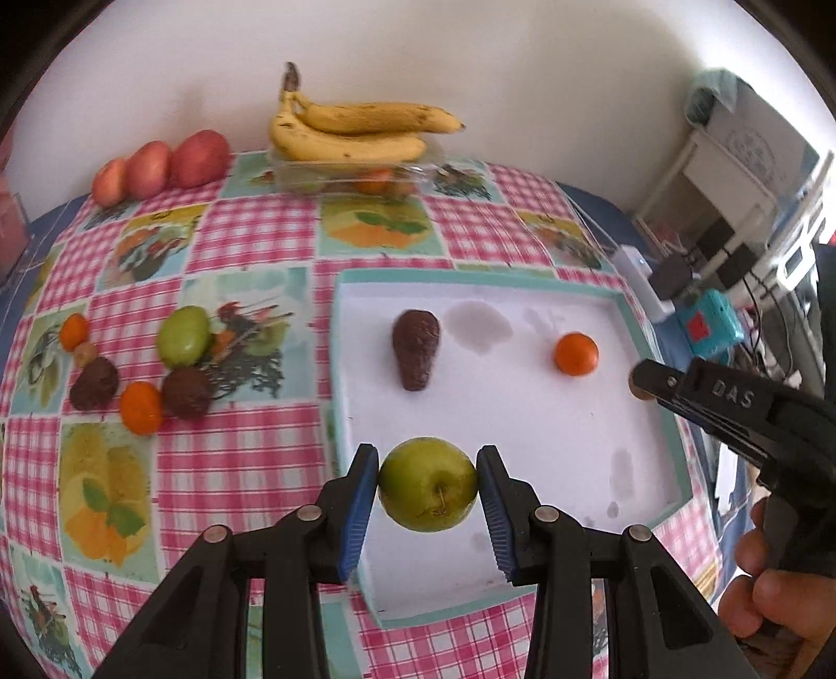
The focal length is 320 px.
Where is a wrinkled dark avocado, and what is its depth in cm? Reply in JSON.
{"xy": [416, 331], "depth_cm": 21.1}
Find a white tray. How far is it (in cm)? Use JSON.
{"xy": [593, 448], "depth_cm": 23.4}
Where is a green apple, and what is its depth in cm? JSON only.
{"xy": [428, 482], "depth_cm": 10.2}
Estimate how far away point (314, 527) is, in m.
0.070
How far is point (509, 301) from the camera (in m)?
0.282
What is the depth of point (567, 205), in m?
0.428
